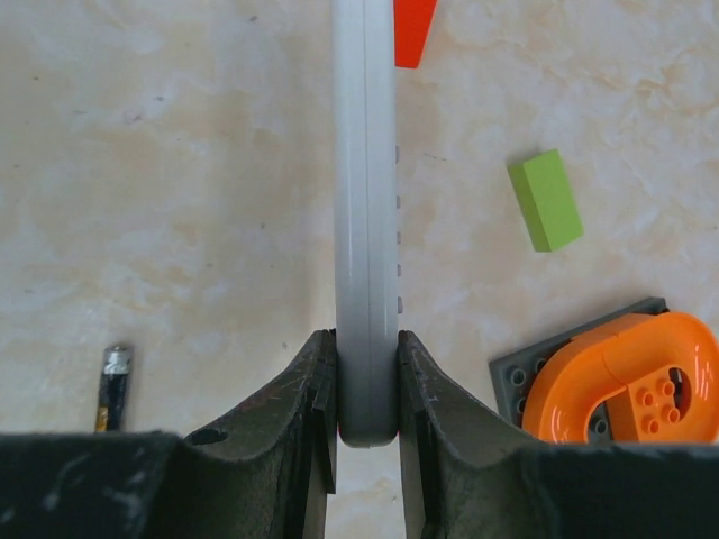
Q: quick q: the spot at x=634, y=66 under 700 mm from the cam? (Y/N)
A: Y.
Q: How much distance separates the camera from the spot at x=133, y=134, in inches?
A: Looks like 8 in.
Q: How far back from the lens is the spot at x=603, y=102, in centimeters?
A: Roughly 28 cm from the viewpoint.
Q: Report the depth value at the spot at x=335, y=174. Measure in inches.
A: The depth is 5 in.
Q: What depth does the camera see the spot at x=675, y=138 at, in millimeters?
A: Around 304 mm.
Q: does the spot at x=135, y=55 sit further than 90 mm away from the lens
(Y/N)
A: Y.
